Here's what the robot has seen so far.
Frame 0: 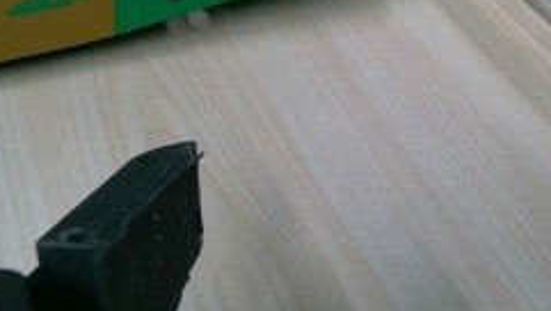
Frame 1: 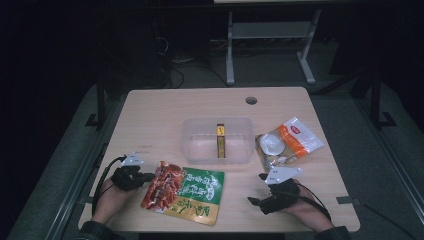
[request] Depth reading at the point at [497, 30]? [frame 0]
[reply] Around 17.3 centimetres
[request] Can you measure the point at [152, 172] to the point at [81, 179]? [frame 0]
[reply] Around 8.4 centimetres
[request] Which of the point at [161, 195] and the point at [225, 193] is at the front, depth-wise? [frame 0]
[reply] The point at [161, 195]
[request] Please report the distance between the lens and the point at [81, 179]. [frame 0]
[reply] Around 16.0 centimetres
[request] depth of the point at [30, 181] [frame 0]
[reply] Around 16.2 centimetres
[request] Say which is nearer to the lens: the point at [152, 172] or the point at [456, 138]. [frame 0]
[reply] The point at [152, 172]
